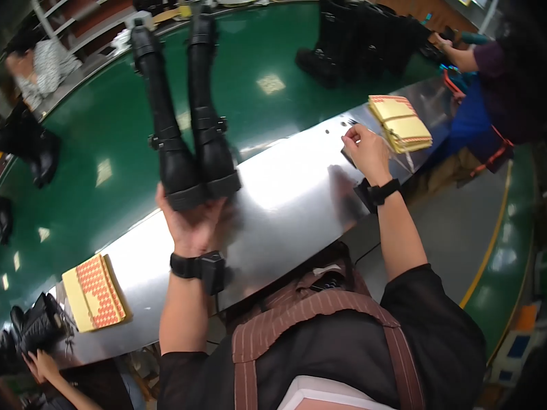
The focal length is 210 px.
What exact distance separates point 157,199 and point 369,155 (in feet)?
1.20

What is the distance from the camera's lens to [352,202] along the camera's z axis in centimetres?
46.9

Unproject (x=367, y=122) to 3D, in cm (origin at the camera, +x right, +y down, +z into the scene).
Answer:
(26.2, -22.3, 50.5)

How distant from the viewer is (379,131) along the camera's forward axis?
507 mm

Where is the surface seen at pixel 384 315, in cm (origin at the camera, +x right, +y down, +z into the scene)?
(15.0, 14.7, 22.2)

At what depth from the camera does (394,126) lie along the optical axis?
1.571ft

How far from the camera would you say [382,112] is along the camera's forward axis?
50.2 cm

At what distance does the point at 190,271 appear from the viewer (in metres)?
0.29

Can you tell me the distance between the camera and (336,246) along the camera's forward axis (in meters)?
0.59

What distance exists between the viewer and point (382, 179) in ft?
1.07

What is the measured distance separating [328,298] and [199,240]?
0.21 metres

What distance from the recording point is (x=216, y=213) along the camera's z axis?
13.57 inches

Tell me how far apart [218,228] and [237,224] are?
0.163 ft

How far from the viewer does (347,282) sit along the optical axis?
0.43 m

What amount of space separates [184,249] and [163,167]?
0.13 m

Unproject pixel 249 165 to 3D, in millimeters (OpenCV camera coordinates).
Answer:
(-119, -196, 1027)

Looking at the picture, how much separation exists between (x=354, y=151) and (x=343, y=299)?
0.854 feet
